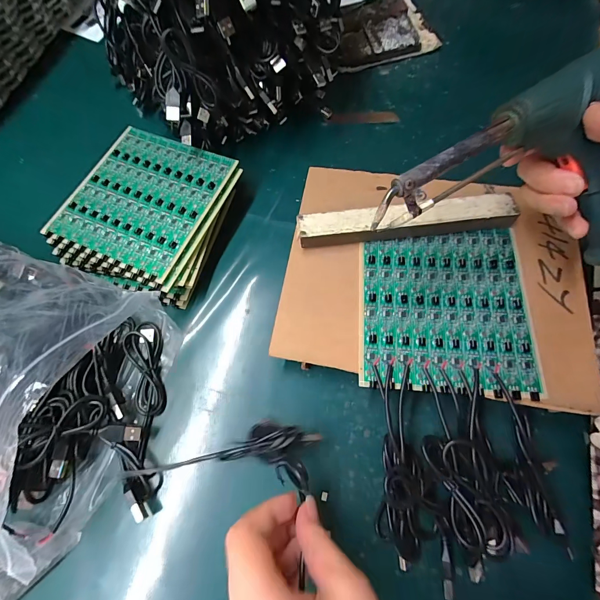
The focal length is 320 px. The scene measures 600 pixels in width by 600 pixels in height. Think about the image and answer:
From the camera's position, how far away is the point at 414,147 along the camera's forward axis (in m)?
0.397

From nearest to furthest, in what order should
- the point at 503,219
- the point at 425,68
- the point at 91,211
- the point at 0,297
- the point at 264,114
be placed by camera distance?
the point at 0,297 < the point at 503,219 < the point at 91,211 < the point at 264,114 < the point at 425,68

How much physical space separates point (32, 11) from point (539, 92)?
0.662 m

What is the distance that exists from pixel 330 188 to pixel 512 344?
221 mm

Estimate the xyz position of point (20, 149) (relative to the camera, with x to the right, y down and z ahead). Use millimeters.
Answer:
(-366, -197, 425)

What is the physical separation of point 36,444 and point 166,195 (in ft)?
0.799

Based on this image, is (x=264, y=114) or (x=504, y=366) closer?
(x=504, y=366)

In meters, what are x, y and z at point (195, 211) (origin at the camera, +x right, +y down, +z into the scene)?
(-0.104, -0.089, 0.324)

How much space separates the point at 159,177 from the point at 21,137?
0.836 feet

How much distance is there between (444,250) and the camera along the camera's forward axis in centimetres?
30.1

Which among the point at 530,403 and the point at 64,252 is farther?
the point at 64,252

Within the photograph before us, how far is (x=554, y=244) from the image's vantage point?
11.76 inches

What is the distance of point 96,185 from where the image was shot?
0.342 m

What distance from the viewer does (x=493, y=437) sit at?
26.9 cm

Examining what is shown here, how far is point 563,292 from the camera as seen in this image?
0.921 ft

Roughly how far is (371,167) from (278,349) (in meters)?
0.260

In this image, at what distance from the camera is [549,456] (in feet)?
0.864

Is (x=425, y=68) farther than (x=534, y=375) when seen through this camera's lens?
Yes

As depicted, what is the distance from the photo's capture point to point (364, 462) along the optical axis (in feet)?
0.882

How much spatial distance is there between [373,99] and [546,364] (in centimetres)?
37.4

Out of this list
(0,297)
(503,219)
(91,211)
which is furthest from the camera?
(91,211)

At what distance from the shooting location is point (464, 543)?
223mm

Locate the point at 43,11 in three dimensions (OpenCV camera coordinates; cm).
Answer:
(-38.3, -43.0, 48.4)
